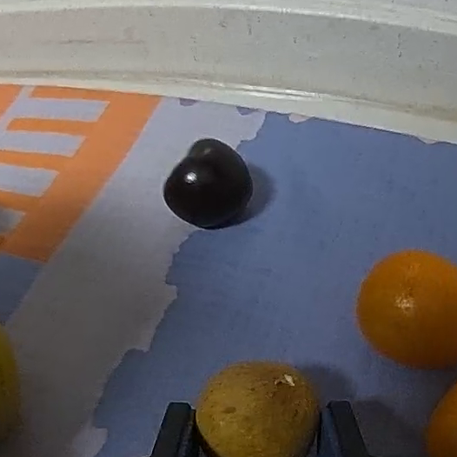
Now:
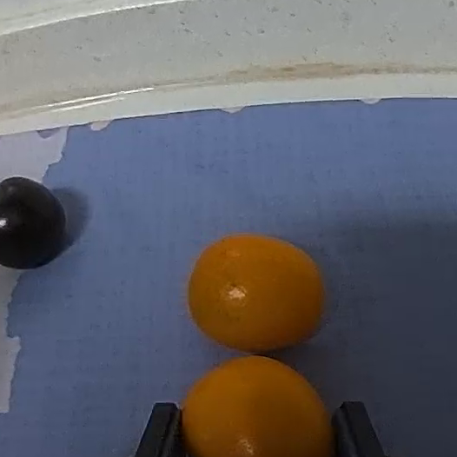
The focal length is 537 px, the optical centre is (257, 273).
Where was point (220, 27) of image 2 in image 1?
[431, 60]
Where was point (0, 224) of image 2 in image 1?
[189, 178]
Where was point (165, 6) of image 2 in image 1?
[386, 26]
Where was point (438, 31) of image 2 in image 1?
out of view
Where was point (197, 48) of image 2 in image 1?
[405, 74]
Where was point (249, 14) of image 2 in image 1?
out of view
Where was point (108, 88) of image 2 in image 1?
[311, 87]
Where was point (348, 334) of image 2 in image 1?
out of view
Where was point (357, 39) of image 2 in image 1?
out of view
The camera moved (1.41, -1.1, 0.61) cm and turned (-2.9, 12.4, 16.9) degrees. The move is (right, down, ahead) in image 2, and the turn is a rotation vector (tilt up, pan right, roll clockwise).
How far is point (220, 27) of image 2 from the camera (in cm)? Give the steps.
Match in image 1: (431, 60)
Lens distortion: too large to triangulate
Depth ~ 21.2 cm
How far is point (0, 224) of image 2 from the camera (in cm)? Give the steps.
Match in image 1: (189, 178)
Lens distortion: too large to triangulate
Depth ~ 15.6 cm
